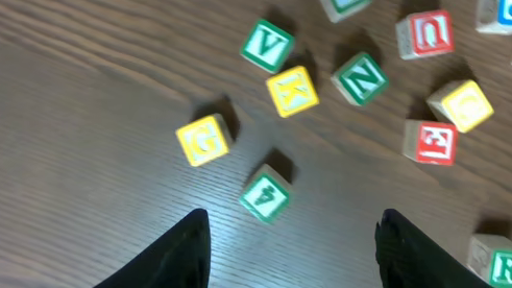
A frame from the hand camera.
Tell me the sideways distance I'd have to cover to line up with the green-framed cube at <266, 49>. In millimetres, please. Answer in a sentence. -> Lining my fingers up with the green-framed cube at <266, 49> takes a sideways move of 18 mm to the left.
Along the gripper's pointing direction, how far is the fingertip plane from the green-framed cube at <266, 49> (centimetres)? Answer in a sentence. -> Measured along the approach axis, the fingertips are short of the green-framed cube at <266, 49> by 17.2 cm.
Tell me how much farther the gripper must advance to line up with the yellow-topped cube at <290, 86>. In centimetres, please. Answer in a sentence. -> Along the gripper's pointing direction, the yellow-topped cube at <290, 86> lies ahead of the fingertips by 16.1 cm.
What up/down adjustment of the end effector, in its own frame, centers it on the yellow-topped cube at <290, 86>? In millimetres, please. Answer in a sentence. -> The up/down move of the end effector in its own frame that lines it up with the yellow-topped cube at <290, 86> is 23 mm down.
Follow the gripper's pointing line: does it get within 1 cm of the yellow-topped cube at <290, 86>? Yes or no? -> No
